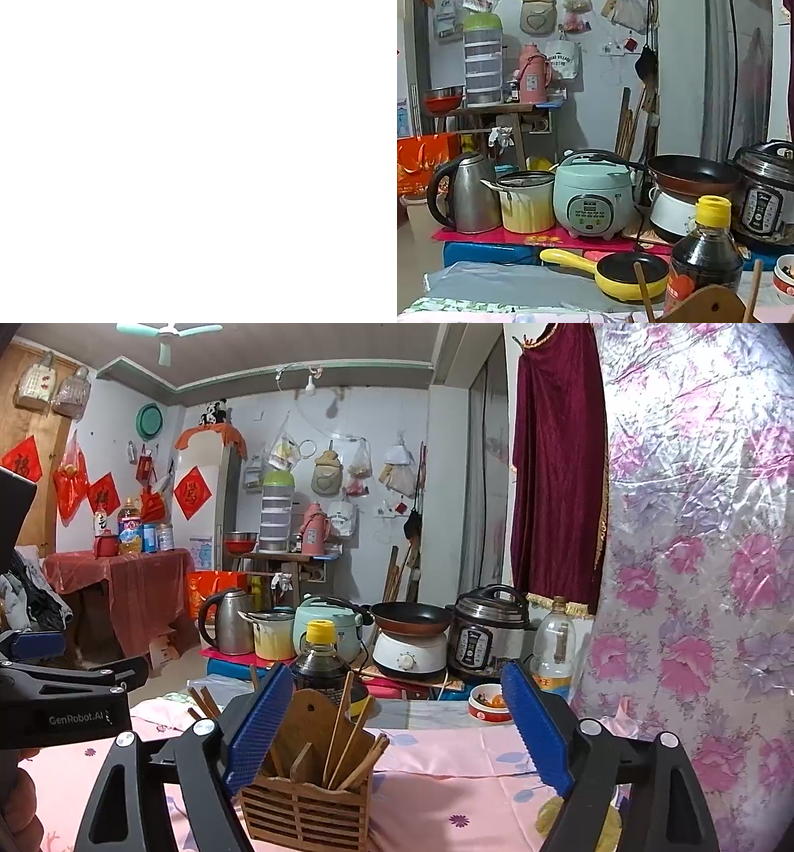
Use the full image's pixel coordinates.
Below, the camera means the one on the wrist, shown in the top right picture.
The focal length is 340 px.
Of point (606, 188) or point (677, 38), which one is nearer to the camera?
point (606, 188)

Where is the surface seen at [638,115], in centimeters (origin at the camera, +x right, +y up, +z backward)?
(29.5, 32.0, -233.0)

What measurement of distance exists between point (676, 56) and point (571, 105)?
78.9 centimetres

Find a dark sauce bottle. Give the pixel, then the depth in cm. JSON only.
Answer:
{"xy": [706, 262], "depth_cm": 28.9}

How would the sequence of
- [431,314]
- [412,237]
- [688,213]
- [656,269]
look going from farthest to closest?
[412,237] → [688,213] → [656,269] → [431,314]

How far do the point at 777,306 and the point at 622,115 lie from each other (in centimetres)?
192.7

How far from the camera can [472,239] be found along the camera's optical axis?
88.4cm

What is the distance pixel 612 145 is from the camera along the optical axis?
244.7 cm

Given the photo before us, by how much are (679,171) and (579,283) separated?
0.46 metres

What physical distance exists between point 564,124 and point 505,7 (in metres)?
0.96

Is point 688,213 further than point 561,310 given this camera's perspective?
Yes

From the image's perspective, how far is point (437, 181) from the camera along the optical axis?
2.905ft

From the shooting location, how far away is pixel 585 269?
693mm

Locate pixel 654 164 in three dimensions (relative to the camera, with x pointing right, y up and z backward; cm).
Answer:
(16.2, -0.5, -93.3)

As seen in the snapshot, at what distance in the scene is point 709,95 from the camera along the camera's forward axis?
2142mm

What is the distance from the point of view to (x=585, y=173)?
2.833ft

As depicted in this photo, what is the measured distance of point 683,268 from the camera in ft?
0.97

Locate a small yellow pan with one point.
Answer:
(628, 277)

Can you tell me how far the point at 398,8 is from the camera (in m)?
1.85
